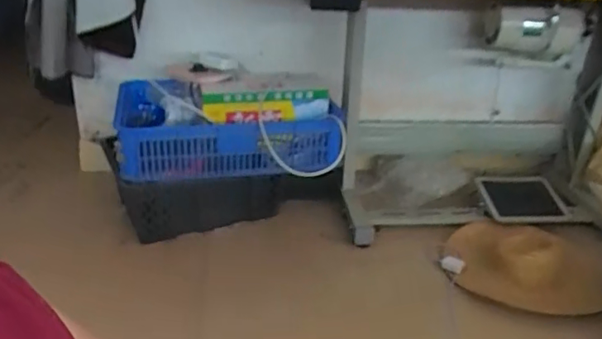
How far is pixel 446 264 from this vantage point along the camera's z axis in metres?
1.409

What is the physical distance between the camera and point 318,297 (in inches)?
60.33

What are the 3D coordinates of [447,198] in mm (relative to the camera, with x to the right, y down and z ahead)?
(469, 91, 1728)

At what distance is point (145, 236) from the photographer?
1.489m

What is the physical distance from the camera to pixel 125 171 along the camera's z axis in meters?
1.299

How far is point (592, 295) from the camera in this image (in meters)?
1.293

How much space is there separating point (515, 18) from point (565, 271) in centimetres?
69.1

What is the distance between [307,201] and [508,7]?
76.3cm

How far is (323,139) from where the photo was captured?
4.648 feet

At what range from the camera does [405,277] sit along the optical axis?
145.0 cm

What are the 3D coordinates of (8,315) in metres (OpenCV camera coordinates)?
(-0.114, 0.057, 0.212)

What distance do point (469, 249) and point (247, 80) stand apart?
76.9cm

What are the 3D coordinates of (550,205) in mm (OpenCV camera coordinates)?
(771, 111, 1674)

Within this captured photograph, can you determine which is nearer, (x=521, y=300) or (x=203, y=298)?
(x=521, y=300)

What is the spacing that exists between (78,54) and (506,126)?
1379 millimetres

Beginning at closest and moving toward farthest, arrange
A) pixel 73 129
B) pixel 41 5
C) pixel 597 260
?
pixel 41 5 < pixel 597 260 < pixel 73 129

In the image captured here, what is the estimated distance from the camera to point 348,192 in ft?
5.672

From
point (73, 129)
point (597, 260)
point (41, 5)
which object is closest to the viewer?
point (41, 5)

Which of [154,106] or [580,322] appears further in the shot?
[154,106]

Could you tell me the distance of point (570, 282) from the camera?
1327 mm

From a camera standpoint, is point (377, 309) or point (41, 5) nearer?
point (41, 5)

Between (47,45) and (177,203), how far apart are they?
0.504 metres

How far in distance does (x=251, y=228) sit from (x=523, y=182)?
86.5 centimetres
